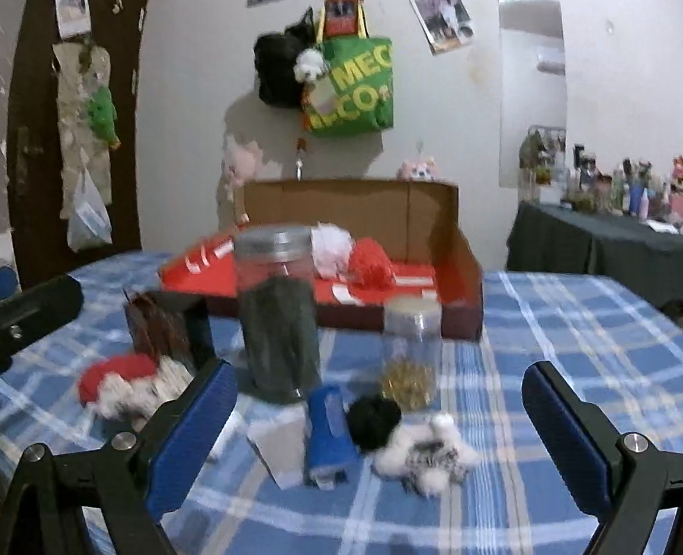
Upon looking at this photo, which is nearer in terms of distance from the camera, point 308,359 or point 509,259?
point 308,359

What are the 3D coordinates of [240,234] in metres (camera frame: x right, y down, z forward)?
(-0.070, -0.029, 0.243)

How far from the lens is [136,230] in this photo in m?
1.713

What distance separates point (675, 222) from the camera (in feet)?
2.937

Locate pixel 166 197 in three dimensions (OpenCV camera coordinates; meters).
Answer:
(-0.890, -0.389, 1.662)

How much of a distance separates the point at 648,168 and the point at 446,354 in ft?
4.725

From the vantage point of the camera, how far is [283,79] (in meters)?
1.207

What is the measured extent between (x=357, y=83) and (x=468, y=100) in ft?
1.532

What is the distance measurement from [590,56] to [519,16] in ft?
1.172

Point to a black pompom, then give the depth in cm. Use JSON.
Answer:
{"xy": [375, 420], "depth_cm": 20.9}

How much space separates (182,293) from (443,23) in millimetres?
1471

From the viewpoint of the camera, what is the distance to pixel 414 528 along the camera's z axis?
0.154m

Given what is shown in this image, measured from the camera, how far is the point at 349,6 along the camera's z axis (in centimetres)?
114.9

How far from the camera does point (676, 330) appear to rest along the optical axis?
283 mm

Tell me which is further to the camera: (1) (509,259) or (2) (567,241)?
(1) (509,259)

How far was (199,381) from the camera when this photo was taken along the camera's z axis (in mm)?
96

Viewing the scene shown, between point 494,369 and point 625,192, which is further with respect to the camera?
point 625,192

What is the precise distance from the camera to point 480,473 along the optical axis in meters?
0.185
